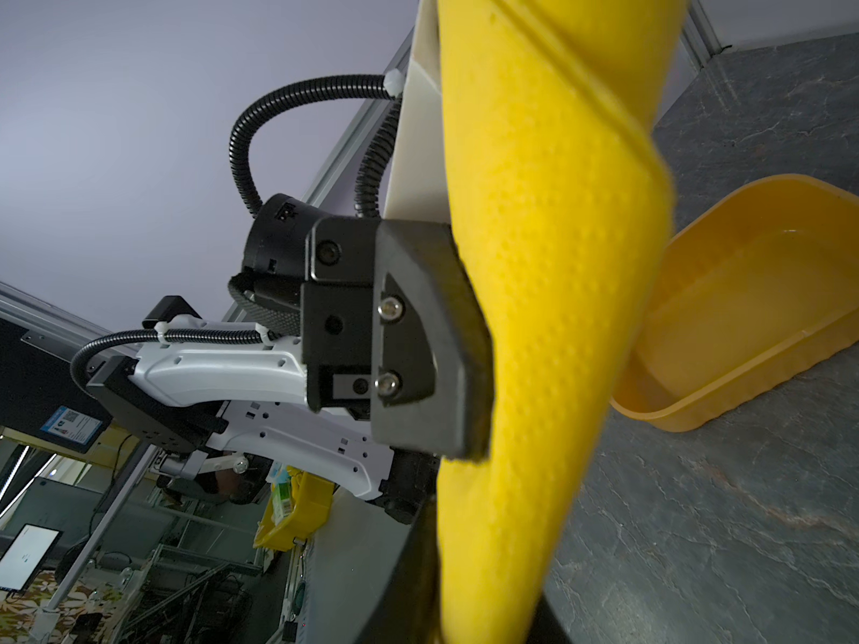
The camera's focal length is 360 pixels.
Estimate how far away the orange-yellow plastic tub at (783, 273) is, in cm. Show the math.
Physical size ≈ 16.9 cm
Edge pixels: (705, 214), (792, 376)
Size in the image = √((792 − 705)² + (376 − 214)²) = 184 px
Depth = focal length × physical size / size in the image = 360 × 16.9 / 184 = 33.1 cm
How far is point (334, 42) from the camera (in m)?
0.527
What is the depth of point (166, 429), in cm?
32.1
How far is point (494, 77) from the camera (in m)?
0.047
